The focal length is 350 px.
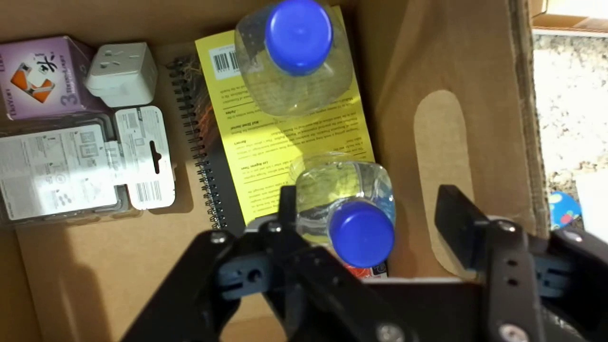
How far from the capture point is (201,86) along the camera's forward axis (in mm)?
347

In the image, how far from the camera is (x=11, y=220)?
33.6 cm

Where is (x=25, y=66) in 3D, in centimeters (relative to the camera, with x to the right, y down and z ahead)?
(-22.9, -8.6, 28.5)

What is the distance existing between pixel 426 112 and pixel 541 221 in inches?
3.46

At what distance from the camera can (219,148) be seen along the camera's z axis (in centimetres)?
34.9

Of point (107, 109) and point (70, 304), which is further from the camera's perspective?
point (70, 304)

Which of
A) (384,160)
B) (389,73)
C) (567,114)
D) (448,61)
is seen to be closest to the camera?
(448,61)

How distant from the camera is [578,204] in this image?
38.3cm

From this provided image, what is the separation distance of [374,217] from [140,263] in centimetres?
30.0

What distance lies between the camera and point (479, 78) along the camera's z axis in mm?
149

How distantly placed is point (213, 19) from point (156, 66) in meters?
0.086

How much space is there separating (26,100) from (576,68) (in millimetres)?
554

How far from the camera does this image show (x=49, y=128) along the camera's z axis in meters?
0.331

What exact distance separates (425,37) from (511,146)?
3.40 inches

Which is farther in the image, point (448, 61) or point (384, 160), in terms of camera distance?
point (384, 160)

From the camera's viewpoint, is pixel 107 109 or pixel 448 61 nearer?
pixel 448 61

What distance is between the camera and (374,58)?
295 mm

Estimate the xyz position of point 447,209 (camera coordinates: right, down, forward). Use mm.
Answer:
(64, 17, 158)

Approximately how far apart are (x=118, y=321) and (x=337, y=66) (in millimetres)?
352

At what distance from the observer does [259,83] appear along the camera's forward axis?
192 millimetres

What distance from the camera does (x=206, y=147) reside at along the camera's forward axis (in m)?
0.352

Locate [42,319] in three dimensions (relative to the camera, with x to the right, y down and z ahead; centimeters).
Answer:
(-27.3, 15.3, 36.0)

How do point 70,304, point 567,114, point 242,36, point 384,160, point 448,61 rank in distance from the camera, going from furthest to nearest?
1. point 567,114
2. point 70,304
3. point 384,160
4. point 242,36
5. point 448,61
